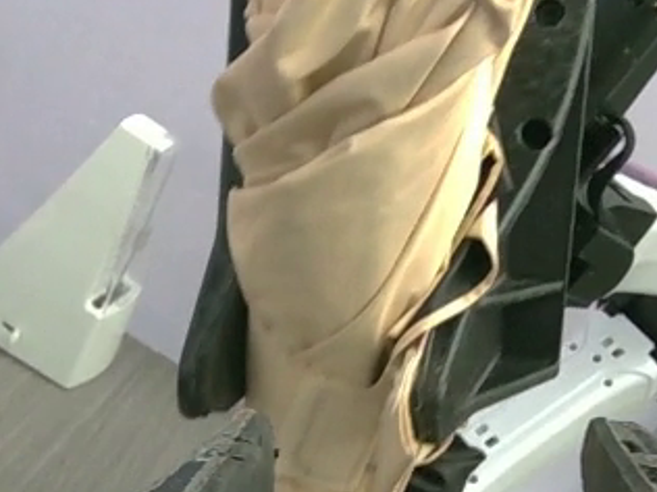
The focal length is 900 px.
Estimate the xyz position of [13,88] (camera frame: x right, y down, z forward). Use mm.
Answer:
(-261, -131, 820)

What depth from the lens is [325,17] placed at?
0.154 metres

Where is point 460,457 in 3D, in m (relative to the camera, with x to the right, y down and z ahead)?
(0.033, 0.052, 0.215)

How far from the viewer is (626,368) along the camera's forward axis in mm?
541

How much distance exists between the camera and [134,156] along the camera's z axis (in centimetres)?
66.9

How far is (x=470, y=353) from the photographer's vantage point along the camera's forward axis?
19.6cm

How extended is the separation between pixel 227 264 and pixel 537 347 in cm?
8.6

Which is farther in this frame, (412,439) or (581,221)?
(581,221)

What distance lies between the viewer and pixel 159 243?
0.833m

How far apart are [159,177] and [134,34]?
0.524 feet

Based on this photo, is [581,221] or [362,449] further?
[581,221]

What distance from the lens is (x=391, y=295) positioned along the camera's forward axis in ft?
0.565

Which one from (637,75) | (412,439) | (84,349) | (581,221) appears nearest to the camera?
(412,439)

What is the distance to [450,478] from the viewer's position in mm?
210

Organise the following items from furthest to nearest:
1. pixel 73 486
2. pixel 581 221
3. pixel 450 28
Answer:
pixel 73 486, pixel 581 221, pixel 450 28

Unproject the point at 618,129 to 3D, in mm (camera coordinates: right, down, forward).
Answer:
(113, -45, 341)

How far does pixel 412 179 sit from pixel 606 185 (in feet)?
0.727

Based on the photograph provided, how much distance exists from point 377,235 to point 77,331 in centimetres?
57.3

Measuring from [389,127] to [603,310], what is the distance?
437 millimetres

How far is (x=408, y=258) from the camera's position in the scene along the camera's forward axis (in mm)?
170

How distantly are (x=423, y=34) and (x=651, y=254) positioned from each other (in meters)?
0.321

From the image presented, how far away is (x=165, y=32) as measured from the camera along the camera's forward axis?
2.567ft

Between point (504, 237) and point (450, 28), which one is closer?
point (450, 28)
